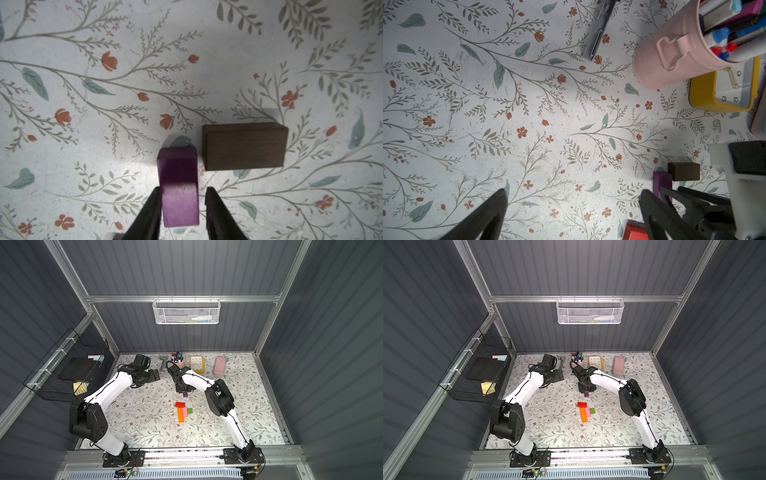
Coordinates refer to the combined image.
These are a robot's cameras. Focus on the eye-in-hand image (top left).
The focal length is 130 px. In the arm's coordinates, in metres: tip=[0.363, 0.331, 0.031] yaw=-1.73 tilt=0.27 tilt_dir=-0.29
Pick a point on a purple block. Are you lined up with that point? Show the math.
Purple block: pixel (175, 166)
Where the gripper would land: (186, 188)
Gap right in the picture: about -0.008 m
Gap up in the picture: about 0.017 m
Picture right, in the arm's axes = (cos(yaw), sin(yaw)) = (cos(-1.73), sin(-1.73)) = (-0.159, -0.987)
Picture up, in the arm's axes = (-sin(yaw), cos(yaw)) = (0.987, -0.159)
Move = gap right * picture right + gap up * picture up = -0.008 * (-0.159, -0.987) + 0.017 * (0.987, -0.159) = (0.018, 0.005) m
Target = tip + move = (0.363, 0.331) + (0.018, 0.005) = (0.381, 0.336) m
Distance to move = sqrt(0.018^2 + 0.005^2) = 0.019 m
Lined up (within 0.02 m)? 0.019 < 0.02, so yes
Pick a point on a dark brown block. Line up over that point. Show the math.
Dark brown block: pixel (244, 146)
Where the gripper would land: (186, 188)
Gap right in the picture: about 0.041 m
Gap up in the picture: about 0.032 m
Picture right, in the arm's axes = (cos(yaw), sin(yaw)) = (cos(-1.73), sin(-1.73)) = (-0.159, -0.987)
Picture up, in the arm's axes = (-sin(yaw), cos(yaw)) = (0.987, -0.159)
Move = gap right * picture right + gap up * picture up = 0.041 * (-0.159, -0.987) + 0.032 * (0.987, -0.159) = (0.025, -0.046) m
Target = tip + move = (0.363, 0.331) + (0.025, -0.046) = (0.388, 0.285) m
Distance to move = sqrt(0.025^2 + (-0.046)^2) = 0.052 m
Lined up before moving (within 0.02 m)? 0.052 >= 0.02, so no
